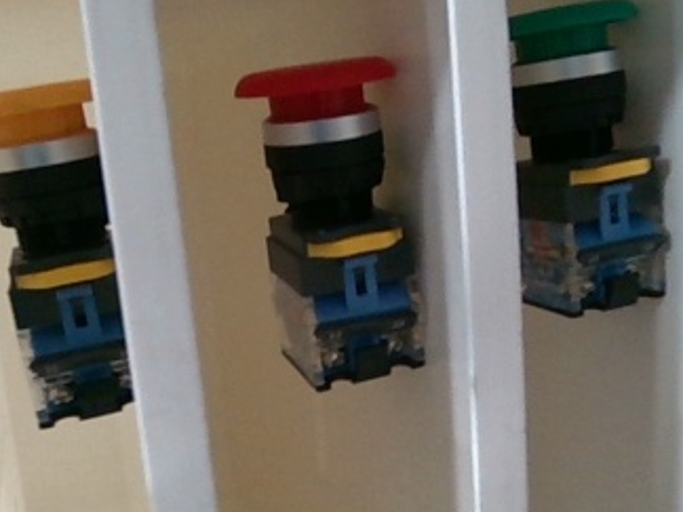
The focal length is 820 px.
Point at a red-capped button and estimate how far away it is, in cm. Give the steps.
Pixel: (304, 93)
Edges: (312, 63), (320, 119)
Size in the image = √((320 - 312)² + (119 - 63)²) = 57 px
Real size ≈ 1.3 cm
Distance from the camera = focal length × real size / size in the image = 820 × 1.3 / 57 = 18.7 cm
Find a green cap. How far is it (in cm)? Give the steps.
Pixel: (551, 32)
Edges: (570, 4), (579, 54)
Size in the image = √((579 - 570)² + (54 - 4)²) = 51 px
Real size ≈ 1.2 cm
Distance from the camera = focal length × real size / size in the image = 820 × 1.2 / 51 = 19.3 cm
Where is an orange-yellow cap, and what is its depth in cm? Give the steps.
Pixel: (36, 114)
Edges: (15, 89), (24, 143)
Size in the image = √((24 - 15)² + (143 - 89)²) = 55 px
Real size ≈ 1.2 cm
Distance from the camera = focal length × real size / size in the image = 820 × 1.2 / 55 = 17.9 cm
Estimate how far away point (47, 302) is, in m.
0.183
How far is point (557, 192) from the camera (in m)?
0.205
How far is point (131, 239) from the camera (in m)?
0.138
